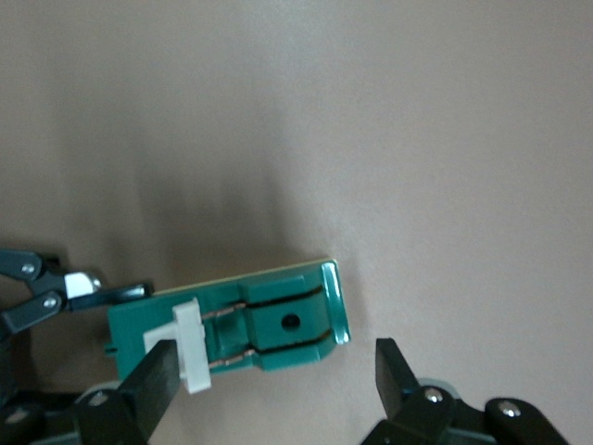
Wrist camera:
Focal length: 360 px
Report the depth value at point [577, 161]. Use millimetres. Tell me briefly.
Along the camera's viewing axis, point [577, 161] is 221 mm out.
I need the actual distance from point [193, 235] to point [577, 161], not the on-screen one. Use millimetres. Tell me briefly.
The distance from point [193, 235] to point [577, 161] is 240 mm.
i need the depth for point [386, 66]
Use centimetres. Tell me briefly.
In this image, the depth of point [386, 66] is roughly 21.7 cm.
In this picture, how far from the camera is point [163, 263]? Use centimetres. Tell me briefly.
Point [163, 263] appears at a camera distance of 20.8 cm.
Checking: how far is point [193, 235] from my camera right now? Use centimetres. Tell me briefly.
From where the picture was taken, point [193, 235] is about 20.9 cm away.
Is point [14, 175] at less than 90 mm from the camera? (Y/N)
N
